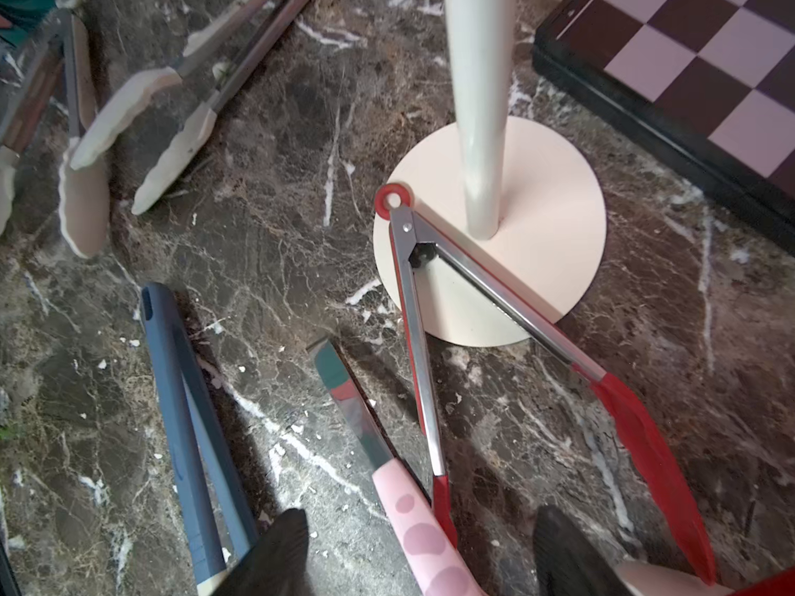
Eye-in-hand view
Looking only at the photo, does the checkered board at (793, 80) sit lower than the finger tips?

No.

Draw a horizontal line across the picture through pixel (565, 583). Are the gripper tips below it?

No.

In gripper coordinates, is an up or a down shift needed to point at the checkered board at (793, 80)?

Up.

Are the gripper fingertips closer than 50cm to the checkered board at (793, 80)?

Yes.

